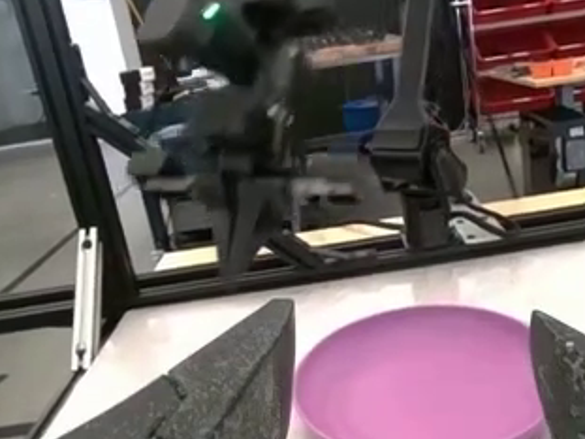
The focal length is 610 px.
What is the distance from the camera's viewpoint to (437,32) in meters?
0.649

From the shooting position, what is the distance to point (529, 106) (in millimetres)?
3090

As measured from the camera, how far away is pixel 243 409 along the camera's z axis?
0.075 meters

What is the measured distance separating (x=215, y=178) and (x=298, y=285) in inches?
9.43

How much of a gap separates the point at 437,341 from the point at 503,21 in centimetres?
343.9

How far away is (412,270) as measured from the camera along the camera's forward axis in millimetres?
641

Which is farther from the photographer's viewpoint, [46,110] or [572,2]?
[572,2]

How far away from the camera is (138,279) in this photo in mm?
720

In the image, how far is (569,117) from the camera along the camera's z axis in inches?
107.81

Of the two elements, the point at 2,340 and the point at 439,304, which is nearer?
the point at 439,304

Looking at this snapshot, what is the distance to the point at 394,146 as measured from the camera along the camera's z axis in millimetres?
626

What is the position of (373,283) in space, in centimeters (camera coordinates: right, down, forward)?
(8.6, 6.7, 63.2)

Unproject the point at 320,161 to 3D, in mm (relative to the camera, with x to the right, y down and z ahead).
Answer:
(23, -46, 477)

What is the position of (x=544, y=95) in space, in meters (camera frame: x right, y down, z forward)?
(1.267, -0.623, 2.944)

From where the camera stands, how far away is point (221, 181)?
17.72 inches

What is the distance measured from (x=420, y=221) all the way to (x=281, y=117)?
10.75 inches

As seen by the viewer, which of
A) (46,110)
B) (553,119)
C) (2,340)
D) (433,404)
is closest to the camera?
(433,404)

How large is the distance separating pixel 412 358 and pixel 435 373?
0.028 m

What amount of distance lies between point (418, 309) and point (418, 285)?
0.076 meters

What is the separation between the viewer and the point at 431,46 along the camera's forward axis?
638 millimetres

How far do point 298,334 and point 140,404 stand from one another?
1.660 feet

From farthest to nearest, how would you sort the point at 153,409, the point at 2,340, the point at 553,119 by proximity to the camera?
the point at 553,119 → the point at 2,340 → the point at 153,409

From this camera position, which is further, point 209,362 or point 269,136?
point 269,136
